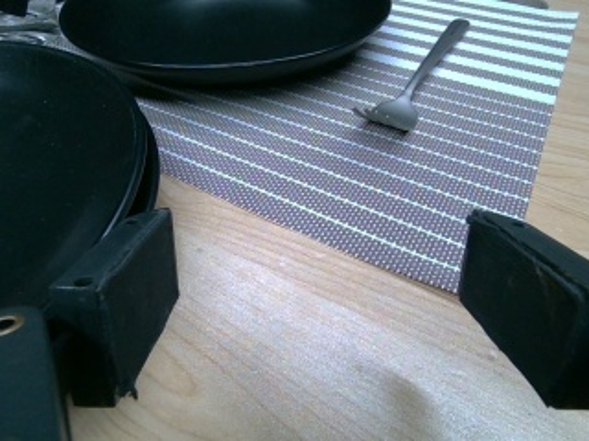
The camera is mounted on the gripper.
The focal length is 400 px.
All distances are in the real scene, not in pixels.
The estimated distance from point <277, 395> to point <144, 342> is 51 mm.
The estimated distance from point <172, 204> to point <293, 65> is 94 mm.
The estimated distance from point <302, 228> to point <118, 184> is 69 mm.
Along the camera's viewing axis, point <144, 342> is 80 mm out.
The depth of point <293, 65> exceeds that of point <302, 228> by 42 mm.
